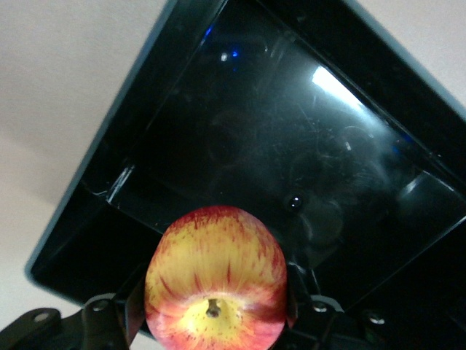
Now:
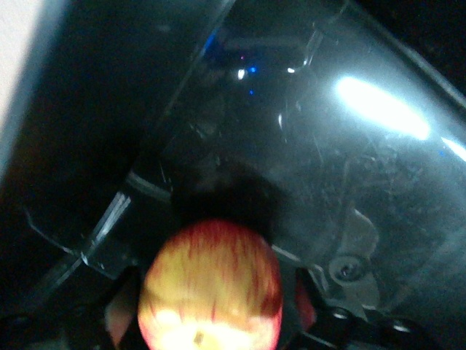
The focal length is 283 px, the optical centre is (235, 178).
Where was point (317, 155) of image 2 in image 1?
[271, 120]
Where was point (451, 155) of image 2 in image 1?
[354, 122]
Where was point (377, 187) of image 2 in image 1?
[310, 143]
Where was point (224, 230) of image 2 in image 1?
moved
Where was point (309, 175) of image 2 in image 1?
[266, 133]
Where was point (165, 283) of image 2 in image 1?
moved
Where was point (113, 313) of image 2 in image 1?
on the gripper
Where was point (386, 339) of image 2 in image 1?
on the gripper
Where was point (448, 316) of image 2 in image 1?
[360, 234]
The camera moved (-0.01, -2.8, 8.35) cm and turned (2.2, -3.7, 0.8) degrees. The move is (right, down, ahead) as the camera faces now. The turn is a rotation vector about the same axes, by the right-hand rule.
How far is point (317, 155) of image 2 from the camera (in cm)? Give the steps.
Match in image 1: (271, 120)
Lens distortion: small
Without the rotation = (271, 120) rotated by (-2.2, 3.7, -0.8) degrees = (289, 130)
Parallax in x = 289 - 317 = -28 px
Pixels from centre = 289 - 235 = 54 px
Depth = (focal length × move right - pixels from centre × move ahead) / parallax = (283 × (-0.01) - 54 × 8.35) / (-28) = (-2.83 - 450.9) / (-28) = -453.73 / (-28) = 16.2 cm
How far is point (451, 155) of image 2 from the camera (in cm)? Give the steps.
Match in image 1: (354, 122)
Lens distortion: small
Without the rotation = (354, 122) rotated by (-2.2, 3.7, -0.8) degrees = (374, 130)
Parallax in x = 374 - 451 = -77 px
Pixels from centre = 374 - 235 = 139 px
Depth = (focal length × move right - pixels from centre × move ahead) / parallax = (283 × (-0.01) - 139 × 8.35) / (-77) = (-2.83 - 1160.65) / (-77) = -1163.48 / (-77) = 15.1 cm
